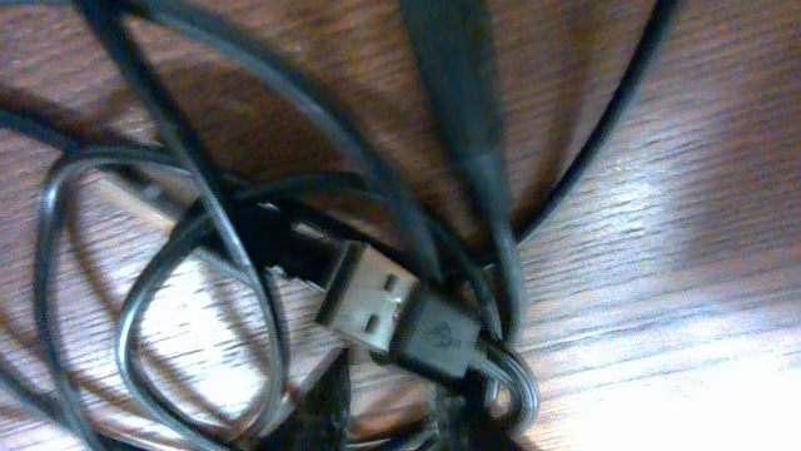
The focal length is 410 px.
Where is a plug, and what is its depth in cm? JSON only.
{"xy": [388, 312], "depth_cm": 6.8}
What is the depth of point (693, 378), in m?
0.108
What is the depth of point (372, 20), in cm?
6.0
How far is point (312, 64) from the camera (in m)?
0.063
